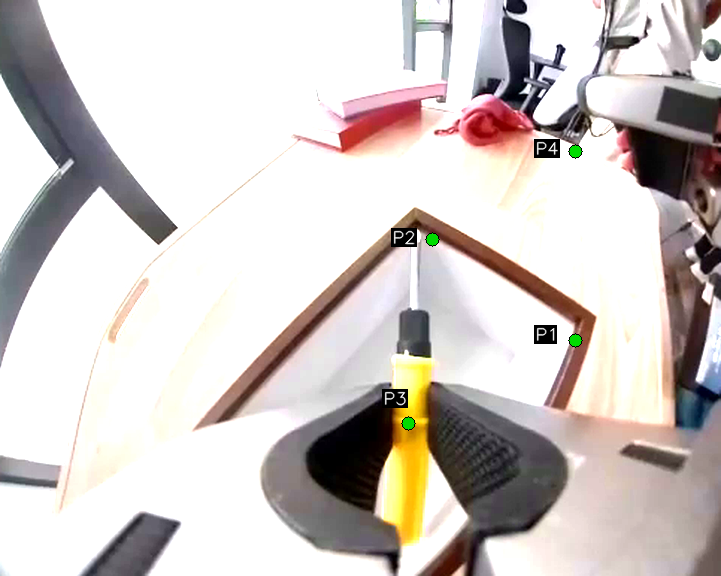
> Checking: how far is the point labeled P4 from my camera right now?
28.0 centimeters
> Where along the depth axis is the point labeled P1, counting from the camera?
8.1 centimeters
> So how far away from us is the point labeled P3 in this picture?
10.4 centimeters
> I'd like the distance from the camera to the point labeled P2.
13.3 centimeters
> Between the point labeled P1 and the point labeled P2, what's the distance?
10.1 centimeters
